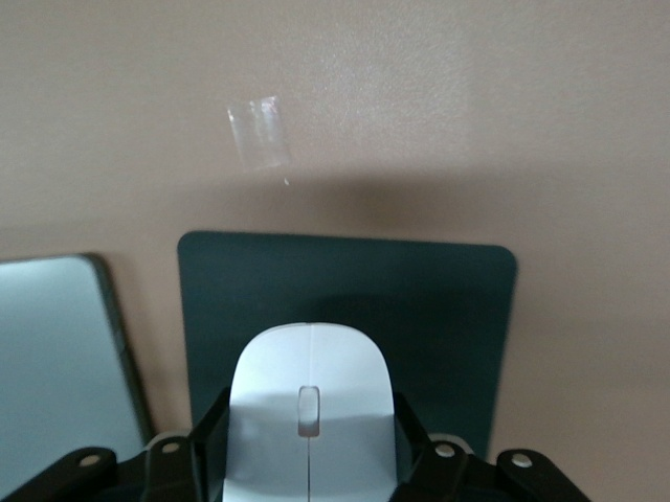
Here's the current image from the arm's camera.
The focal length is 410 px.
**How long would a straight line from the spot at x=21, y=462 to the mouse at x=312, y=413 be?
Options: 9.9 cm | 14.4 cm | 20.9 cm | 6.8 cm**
20.9 cm

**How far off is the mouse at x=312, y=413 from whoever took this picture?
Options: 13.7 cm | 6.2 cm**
13.7 cm

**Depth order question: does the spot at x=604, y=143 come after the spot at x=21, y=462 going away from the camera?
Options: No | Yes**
No

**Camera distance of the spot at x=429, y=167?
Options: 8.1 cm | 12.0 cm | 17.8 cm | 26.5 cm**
17.8 cm

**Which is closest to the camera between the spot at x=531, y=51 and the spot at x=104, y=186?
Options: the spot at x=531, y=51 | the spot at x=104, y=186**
the spot at x=531, y=51

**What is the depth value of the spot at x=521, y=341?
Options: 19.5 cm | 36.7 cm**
19.5 cm

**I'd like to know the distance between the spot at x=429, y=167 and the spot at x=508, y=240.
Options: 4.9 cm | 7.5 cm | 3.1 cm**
4.9 cm

